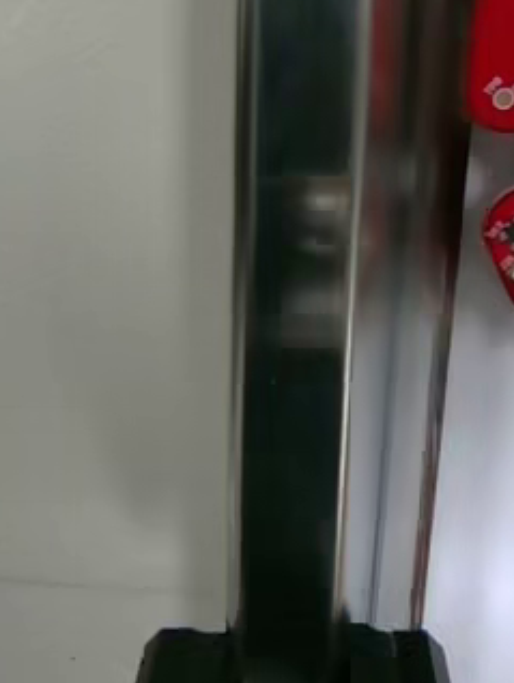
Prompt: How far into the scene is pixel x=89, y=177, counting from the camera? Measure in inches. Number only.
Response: 4.2

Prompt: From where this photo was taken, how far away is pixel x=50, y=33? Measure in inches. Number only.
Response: 3.9

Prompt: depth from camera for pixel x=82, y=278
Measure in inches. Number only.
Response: 4.4

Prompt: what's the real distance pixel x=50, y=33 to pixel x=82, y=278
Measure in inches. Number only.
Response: 1.2

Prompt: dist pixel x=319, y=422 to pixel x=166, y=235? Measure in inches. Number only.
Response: 1.5

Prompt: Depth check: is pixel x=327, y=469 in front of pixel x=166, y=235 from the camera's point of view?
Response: yes

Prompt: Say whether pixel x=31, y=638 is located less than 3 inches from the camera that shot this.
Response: no

